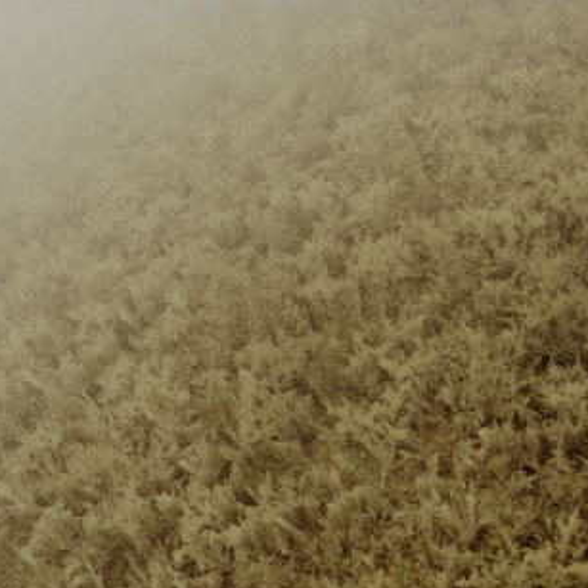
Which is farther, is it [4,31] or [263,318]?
[4,31]

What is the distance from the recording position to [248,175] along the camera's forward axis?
7591 millimetres

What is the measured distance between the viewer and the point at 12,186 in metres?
10.2

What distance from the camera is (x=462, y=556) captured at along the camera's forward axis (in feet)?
12.2

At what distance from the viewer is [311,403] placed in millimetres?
4823

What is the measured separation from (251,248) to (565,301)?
309 cm

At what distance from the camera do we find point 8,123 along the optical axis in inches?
523

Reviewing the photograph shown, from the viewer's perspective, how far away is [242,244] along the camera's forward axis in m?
6.98

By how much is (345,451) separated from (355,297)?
1.33 m

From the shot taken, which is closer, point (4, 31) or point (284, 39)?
point (284, 39)

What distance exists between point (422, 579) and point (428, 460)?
69cm

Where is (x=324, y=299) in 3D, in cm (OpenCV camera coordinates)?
(24, 2, 580)

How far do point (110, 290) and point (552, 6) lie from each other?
644 centimetres

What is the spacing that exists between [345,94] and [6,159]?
7.26 meters

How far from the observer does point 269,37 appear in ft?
36.4

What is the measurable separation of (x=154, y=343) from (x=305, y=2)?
8814mm

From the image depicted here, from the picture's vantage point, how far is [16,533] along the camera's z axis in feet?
16.1

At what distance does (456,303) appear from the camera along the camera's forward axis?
5.35 meters

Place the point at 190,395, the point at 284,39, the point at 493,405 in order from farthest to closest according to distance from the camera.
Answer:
the point at 284,39, the point at 190,395, the point at 493,405

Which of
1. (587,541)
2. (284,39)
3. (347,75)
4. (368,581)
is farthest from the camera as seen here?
(284,39)

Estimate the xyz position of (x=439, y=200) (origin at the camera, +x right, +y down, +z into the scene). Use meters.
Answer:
(1.31, -0.91, 5.93)

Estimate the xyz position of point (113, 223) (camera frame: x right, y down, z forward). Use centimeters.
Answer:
(-228, -90, 737)

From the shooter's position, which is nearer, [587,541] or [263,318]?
[587,541]
